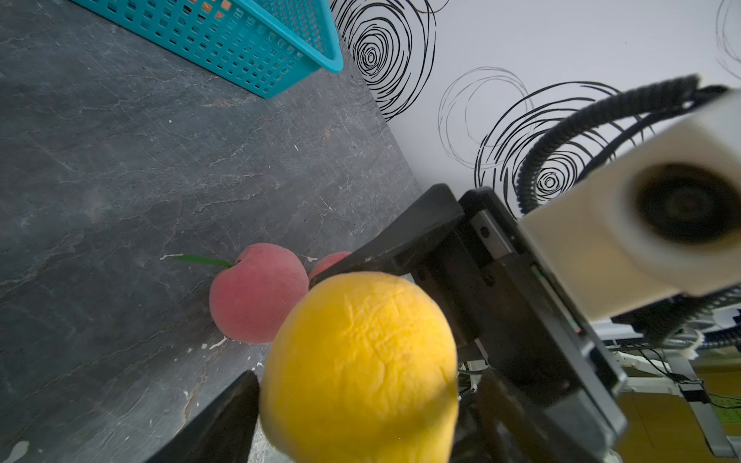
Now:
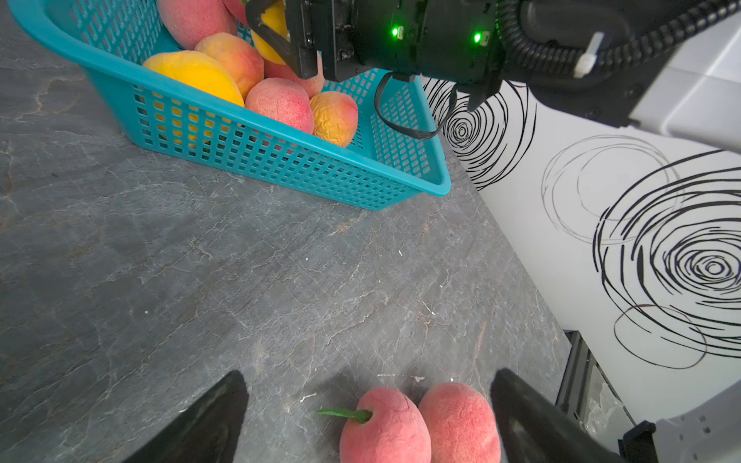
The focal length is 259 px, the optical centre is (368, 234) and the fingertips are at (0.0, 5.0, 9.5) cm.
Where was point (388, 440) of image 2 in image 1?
[258, 269]
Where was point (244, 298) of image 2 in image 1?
[67, 138]
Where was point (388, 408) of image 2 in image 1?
[262, 250]
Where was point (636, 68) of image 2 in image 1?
out of view
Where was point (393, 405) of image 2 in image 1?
[268, 248]
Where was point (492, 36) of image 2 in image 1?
out of view
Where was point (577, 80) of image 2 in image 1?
out of view
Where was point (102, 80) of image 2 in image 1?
out of view
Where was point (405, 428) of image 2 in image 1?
[278, 261]
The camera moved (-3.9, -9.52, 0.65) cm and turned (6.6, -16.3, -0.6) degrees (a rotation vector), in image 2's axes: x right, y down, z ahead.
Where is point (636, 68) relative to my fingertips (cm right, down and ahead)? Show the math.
Match in image 1: out of view, so can't triangulate
Depth by eye ≈ 13.4 cm
Right of the camera ≈ 13.9 cm
Down from the camera ≈ -8.1 cm
From the fingertips = (right, down, depth) - fingertips = (13.9, -8.1, 13.4) - (0.0, 5.0, 9.5) = (13.9, -13.1, 3.9) cm
If I closed now, would that point be between the fingertips? no
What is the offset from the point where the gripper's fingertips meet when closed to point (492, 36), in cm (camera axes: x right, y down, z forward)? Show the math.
Match in image 1: out of view, so can't triangulate
Depth by eye ≈ 16.0 cm
Right of the camera ≈ 7.7 cm
Down from the camera ≈ -11.5 cm
From the fingertips = (right, down, depth) - fingertips = (7.7, -11.5, 16.0) - (0.0, 5.0, 9.5) = (7.7, -16.5, 6.5) cm
If I closed now, would that point be between the fingertips? no
